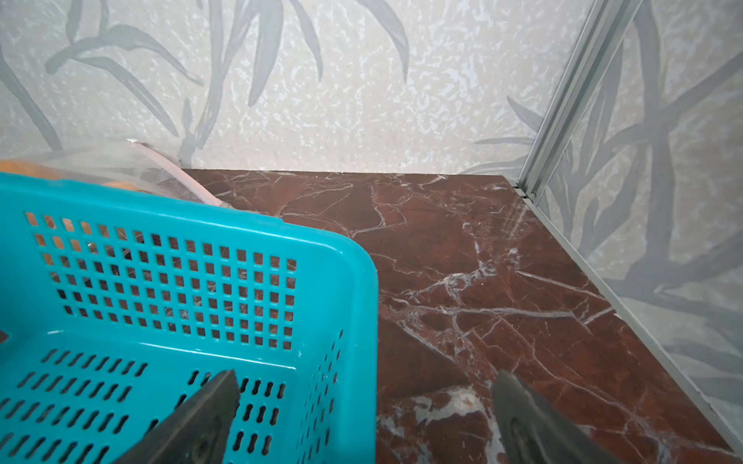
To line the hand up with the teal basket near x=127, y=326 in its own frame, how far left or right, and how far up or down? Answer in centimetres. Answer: Go 17.6 cm left and 5.6 cm down.
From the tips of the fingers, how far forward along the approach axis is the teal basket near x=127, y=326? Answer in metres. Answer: 0.081 m or so.
